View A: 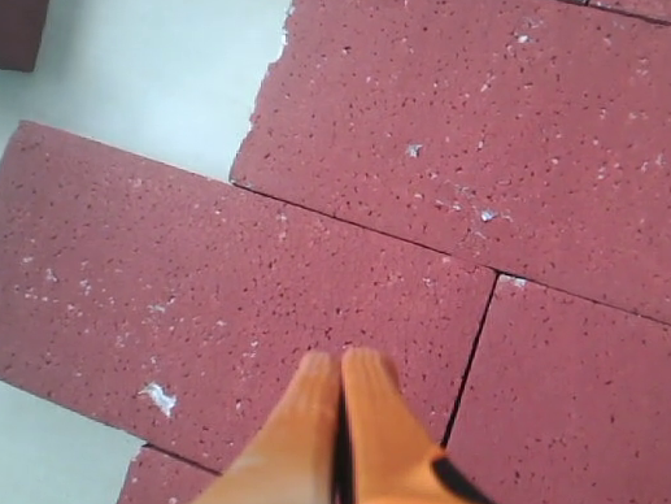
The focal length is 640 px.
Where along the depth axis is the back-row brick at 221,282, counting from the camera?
Approximately 28.8 centimeters.
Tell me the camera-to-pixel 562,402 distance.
Approximately 25.5 centimeters.
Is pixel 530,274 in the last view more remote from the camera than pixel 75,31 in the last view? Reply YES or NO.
NO.
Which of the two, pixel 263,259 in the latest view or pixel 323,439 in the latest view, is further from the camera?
Pixel 263,259 in the latest view.
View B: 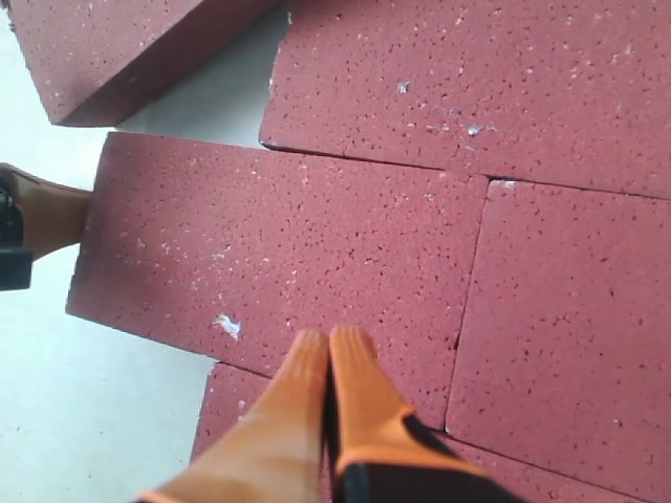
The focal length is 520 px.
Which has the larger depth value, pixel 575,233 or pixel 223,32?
Pixel 223,32.
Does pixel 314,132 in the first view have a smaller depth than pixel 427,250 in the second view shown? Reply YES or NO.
NO.
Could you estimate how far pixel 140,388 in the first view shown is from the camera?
Approximately 29.0 centimeters.
